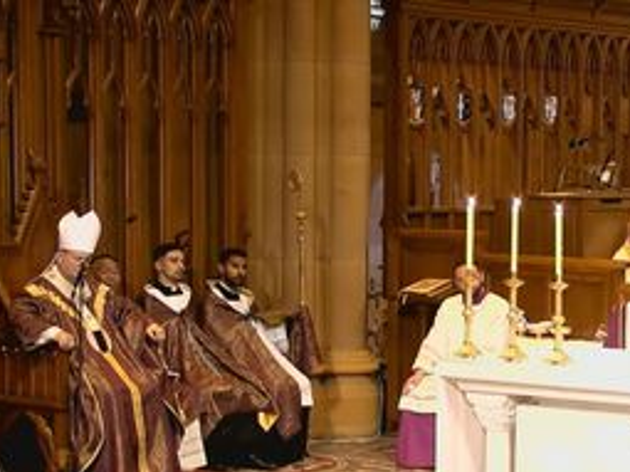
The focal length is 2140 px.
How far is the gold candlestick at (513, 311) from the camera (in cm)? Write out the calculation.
Edges: (516, 271), (511, 361)
Real size ≈ 39.5 cm
Size in pixels = √((516 − 511)² + (361 − 271)²) = 90 px
Distance = focal length × real size ÷ size in pixels = 2140 × 39.5 ÷ 90 = 939.2 cm
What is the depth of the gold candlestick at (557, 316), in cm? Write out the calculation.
Edges: (558, 279), (558, 364)
Real size ≈ 36.9 cm
Size in pixels = 364 − 279 = 85 px
Distance = focal length × real size ÷ size in pixels = 2140 × 36.9 ÷ 85 = 929.0 cm
